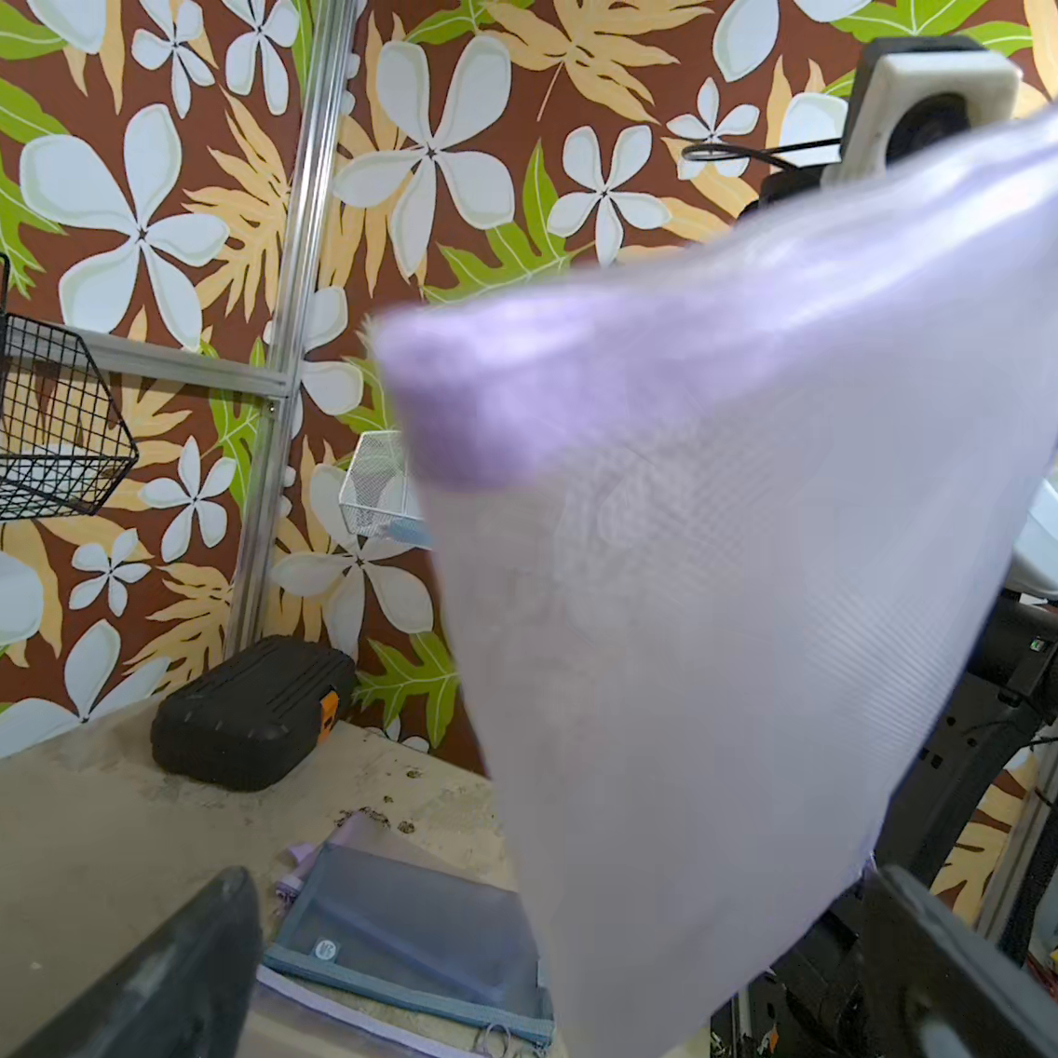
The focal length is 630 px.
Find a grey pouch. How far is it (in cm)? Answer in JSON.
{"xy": [413, 937], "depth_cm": 53.1}
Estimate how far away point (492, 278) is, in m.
0.785
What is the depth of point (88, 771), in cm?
62.7
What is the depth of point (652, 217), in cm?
72.5
